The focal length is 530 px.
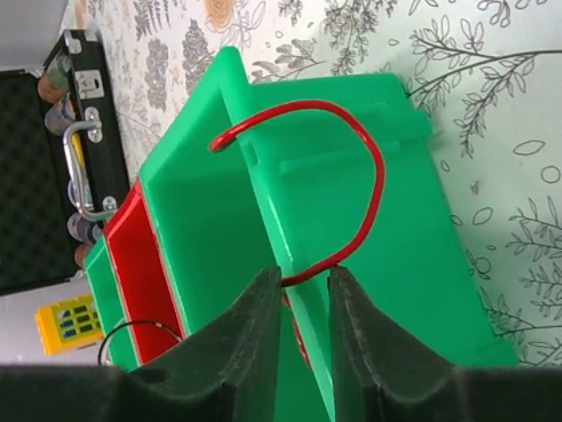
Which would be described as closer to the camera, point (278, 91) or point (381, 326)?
point (381, 326)

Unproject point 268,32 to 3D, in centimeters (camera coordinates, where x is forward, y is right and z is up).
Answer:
(28.4, -0.6, 9.6)

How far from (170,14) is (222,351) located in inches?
14.29

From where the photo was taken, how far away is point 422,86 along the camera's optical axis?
7.82 inches

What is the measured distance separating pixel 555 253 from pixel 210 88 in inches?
4.90

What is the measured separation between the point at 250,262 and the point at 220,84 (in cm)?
11.9

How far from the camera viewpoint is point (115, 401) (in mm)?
34

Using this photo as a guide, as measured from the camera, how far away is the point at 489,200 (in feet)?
0.598

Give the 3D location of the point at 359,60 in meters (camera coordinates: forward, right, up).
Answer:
(0.226, 0.034, 0.065)

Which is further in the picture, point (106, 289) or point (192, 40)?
point (106, 289)

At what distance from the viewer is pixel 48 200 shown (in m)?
0.759

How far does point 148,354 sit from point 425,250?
0.757 ft

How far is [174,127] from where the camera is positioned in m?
0.215

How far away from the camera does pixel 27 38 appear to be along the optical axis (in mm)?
754

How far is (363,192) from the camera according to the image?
0.569 feet

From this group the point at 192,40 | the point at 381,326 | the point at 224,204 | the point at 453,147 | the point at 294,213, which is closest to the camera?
the point at 381,326

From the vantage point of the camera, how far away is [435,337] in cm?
17.6

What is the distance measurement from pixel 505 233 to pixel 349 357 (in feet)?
0.386

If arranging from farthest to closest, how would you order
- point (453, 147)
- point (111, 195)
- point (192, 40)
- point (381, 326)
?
point (111, 195)
point (192, 40)
point (453, 147)
point (381, 326)

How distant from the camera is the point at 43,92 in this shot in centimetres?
68.8

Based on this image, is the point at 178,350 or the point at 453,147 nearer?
the point at 178,350

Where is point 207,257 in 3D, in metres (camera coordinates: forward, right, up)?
(0.255, -0.035, -0.022)
